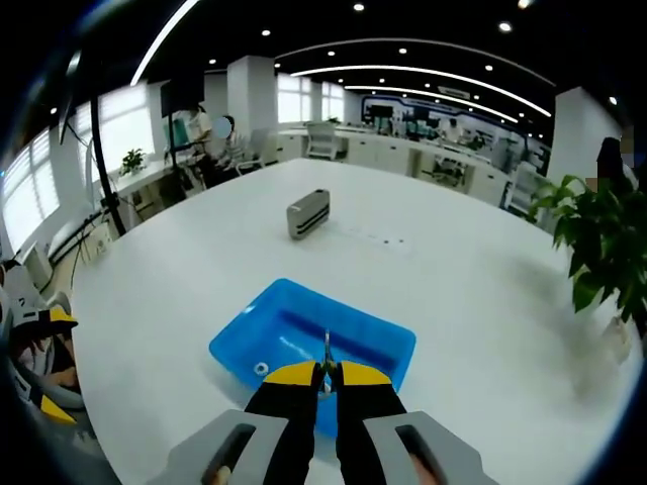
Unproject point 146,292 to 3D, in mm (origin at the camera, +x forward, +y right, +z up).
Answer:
(278, -321, -60)

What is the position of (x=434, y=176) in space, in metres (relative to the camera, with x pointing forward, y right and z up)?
(3.605, 2.122, 1.620)

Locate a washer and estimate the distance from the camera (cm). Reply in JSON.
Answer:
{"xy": [262, 368], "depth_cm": 20.7}

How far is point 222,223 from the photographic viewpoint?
18.42 inches

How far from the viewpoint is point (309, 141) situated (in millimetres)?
2673

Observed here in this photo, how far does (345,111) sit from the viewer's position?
519.1 cm

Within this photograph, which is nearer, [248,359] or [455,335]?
[248,359]

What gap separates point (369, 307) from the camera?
28.1 cm

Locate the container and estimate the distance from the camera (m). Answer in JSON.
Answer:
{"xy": [400, 342], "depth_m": 0.192}

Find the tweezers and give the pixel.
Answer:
(329, 359)

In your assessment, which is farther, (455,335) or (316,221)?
(316,221)

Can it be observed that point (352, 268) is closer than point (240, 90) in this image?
Yes

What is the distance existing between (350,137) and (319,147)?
18.50 inches

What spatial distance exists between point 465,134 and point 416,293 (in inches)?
222.04

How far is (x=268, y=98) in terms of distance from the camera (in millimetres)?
3279

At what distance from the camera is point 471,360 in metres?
0.203

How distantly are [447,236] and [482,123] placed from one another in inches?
218.66

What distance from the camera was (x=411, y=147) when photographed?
2.077m

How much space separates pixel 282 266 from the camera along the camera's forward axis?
34.7 centimetres

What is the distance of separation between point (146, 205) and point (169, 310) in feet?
10.547
